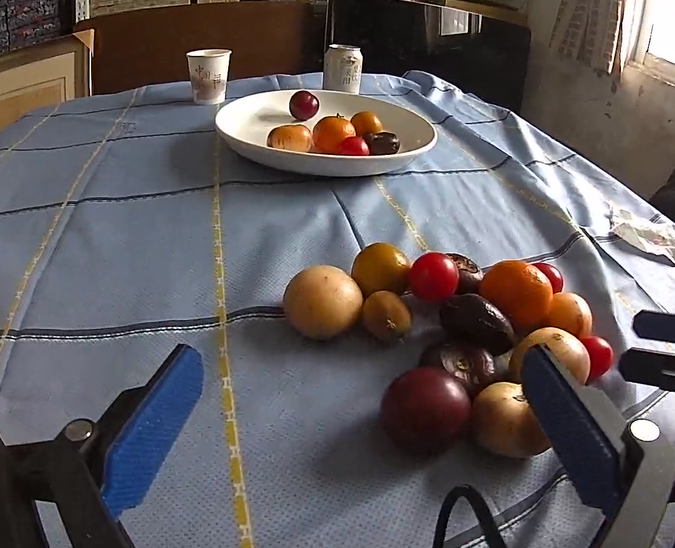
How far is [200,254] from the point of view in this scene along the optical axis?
273 millimetres

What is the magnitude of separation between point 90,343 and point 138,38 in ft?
4.393

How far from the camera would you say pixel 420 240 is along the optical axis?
30.8cm

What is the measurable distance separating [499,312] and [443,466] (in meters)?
0.090

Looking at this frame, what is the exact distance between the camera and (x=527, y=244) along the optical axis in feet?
1.051

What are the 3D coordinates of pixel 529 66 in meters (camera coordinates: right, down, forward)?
(0.918, -0.986, 1.525)

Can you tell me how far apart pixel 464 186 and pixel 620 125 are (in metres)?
1.382

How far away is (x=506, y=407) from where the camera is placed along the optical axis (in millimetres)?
150

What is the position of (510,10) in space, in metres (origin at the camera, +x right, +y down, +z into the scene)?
(0.802, -1.228, 1.396)

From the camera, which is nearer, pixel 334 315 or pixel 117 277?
pixel 334 315

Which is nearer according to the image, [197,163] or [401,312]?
[401,312]

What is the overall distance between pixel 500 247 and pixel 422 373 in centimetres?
19.1

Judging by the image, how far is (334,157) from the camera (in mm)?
329

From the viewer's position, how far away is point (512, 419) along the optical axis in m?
0.145

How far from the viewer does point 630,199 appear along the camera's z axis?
401 mm

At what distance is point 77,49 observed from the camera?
3.140ft

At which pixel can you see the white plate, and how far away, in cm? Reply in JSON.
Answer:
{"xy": [265, 149], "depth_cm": 33.5}

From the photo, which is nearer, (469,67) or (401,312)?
(401,312)
